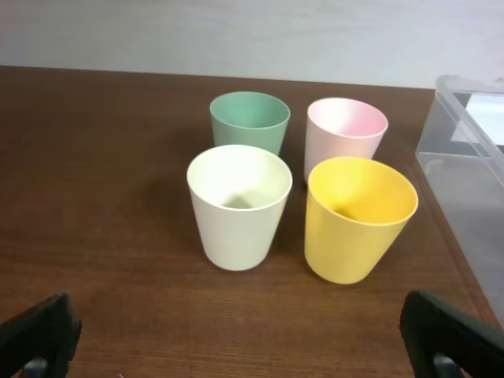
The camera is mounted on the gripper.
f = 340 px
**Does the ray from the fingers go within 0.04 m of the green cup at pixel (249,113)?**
Yes.

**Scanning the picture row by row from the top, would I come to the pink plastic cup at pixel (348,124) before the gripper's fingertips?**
Yes.

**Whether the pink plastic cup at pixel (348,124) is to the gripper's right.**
Yes.

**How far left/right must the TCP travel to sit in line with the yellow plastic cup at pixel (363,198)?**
0.103 m right.

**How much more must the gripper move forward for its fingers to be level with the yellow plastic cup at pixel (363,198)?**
Approximately 0.186 m.

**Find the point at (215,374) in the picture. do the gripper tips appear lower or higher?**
Higher.

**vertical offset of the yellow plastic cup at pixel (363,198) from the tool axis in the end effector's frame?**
0.062 m down.

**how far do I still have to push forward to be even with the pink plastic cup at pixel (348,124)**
Approximately 0.286 m.

